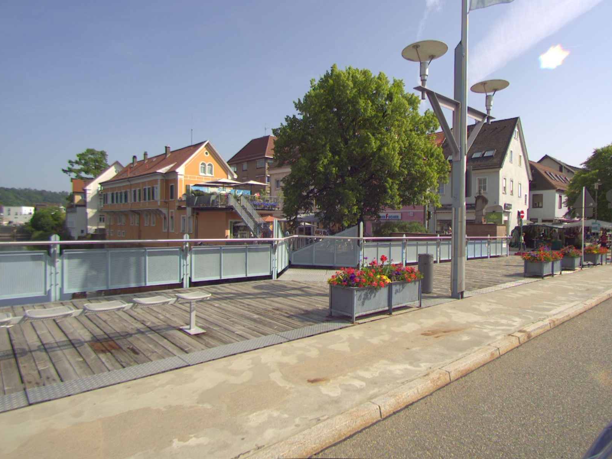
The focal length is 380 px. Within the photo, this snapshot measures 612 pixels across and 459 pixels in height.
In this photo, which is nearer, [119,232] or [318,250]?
[318,250]

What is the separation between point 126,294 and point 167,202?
43991 mm

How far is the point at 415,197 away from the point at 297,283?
18.7 metres

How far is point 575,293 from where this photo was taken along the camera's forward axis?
8.00 metres

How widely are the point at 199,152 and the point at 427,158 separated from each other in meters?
31.3

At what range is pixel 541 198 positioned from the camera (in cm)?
4599

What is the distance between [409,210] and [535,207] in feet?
57.2

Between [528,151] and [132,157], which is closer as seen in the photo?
[528,151]

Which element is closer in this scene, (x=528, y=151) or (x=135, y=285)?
(x=135, y=285)

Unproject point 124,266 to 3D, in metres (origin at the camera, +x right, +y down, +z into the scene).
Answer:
(-3.42, 0.67, 7.37)

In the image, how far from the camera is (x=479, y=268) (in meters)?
12.6

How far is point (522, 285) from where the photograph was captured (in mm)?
8982

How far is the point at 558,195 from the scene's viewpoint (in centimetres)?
4455

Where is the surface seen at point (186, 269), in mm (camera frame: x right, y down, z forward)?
(-2506, 814, 8119)

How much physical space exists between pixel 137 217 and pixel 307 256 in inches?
1977

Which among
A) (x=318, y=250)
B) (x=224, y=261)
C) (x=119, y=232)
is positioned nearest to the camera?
(x=224, y=261)

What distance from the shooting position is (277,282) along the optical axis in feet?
29.3

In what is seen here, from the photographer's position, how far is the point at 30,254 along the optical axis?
645 cm

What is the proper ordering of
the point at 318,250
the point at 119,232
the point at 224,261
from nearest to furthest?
the point at 224,261 < the point at 318,250 < the point at 119,232

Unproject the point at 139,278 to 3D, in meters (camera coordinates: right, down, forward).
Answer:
(-3.23, 0.91, 7.53)

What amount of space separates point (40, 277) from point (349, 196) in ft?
62.3

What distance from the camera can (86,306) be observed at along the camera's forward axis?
76.1 m

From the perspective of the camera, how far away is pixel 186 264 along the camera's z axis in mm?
8101
